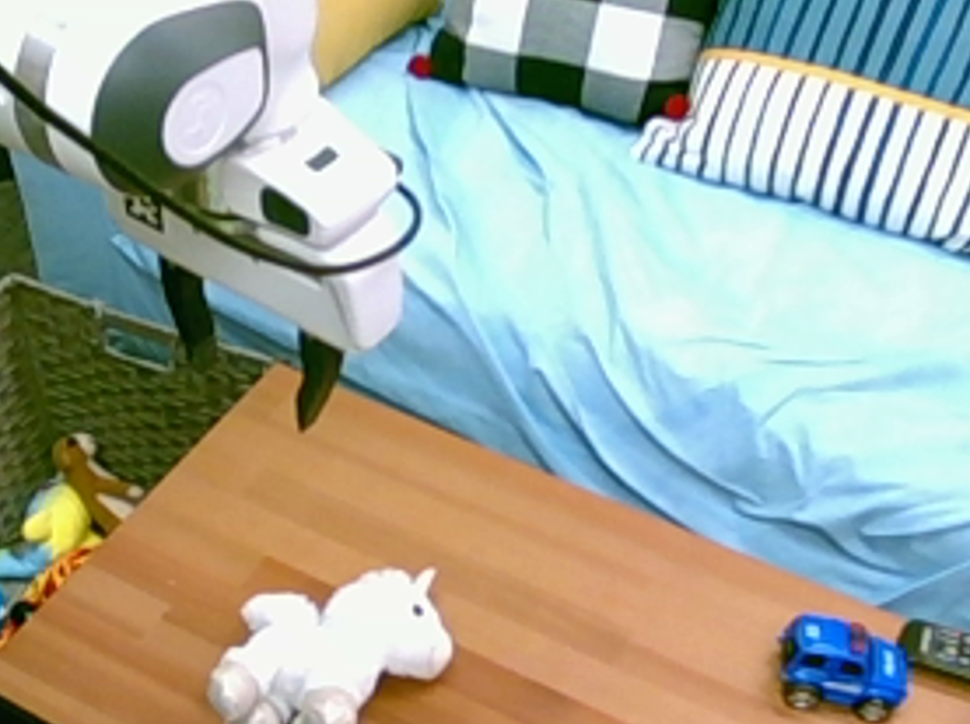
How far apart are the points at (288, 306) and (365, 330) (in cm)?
5.6
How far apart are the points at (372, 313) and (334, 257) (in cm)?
4.4
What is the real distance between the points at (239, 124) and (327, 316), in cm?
15.8
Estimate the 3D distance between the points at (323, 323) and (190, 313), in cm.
12.8
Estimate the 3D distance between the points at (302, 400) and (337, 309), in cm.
10.7
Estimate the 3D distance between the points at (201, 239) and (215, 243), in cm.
1.1
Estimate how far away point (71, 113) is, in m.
0.604
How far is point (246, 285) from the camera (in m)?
0.804
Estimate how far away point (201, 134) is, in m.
0.621
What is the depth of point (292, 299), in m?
0.786
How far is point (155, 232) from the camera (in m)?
0.828
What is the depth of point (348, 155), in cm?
73.5
